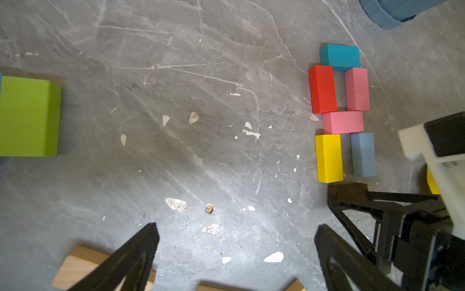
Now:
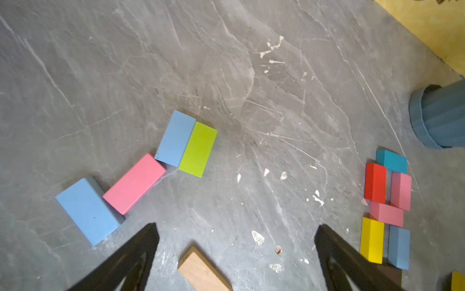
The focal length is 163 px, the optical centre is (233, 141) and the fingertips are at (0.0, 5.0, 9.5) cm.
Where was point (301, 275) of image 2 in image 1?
[248, 225]
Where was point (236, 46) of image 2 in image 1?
out of view
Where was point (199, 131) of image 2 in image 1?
[13, 89]
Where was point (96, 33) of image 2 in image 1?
out of view
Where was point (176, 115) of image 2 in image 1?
out of view
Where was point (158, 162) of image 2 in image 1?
out of view
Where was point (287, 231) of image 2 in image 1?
[216, 184]
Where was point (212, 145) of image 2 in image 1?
[53, 107]
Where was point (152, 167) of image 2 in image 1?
out of view
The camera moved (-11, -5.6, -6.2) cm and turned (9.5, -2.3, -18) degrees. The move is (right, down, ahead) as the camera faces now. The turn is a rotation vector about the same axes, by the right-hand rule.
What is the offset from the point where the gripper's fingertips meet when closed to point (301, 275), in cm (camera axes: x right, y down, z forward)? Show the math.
Match in image 1: (248, 225)
Lens distortion: small
Without the rotation = (248, 225) rotated by (-9.5, 2.3, 18) degrees = (222, 264)
Disparity in x = 222 - 301 = -79 px
Pixels from centre = 222 - 233 = -11 px
Depth = (focal length * move right - pixels from centre * move ahead) / disparity = (163 * (-11) - (-11) * (-6.2)) / (-79) = (-1793 - 68.2) / (-79) = -1861.2 / (-79) = 23.6 cm
Right of the camera: about 9.9 cm
Down from the camera: about 18.3 cm
From the fingertips = (right, down, depth) - fingertips = (9.9, 18.3, 23.6) - (0.0, 5.0, 9.5) = (9.9, 13.3, 14.1) cm
Would the fingertips close on that exact spot? no
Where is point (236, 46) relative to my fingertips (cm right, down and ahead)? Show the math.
Match in image 1: out of view, so can't triangulate
Estimated depth: about 25.3 cm
Right of the camera: about 0.4 cm
Down from the camera: about -13.8 cm
From the fingertips = (right, down, depth) - fingertips = (0.4, -13.8, 25.3) - (0.0, 5.0, 9.5) = (0.4, -18.8, 15.8) cm
Would the fingertips close on that exact spot? no
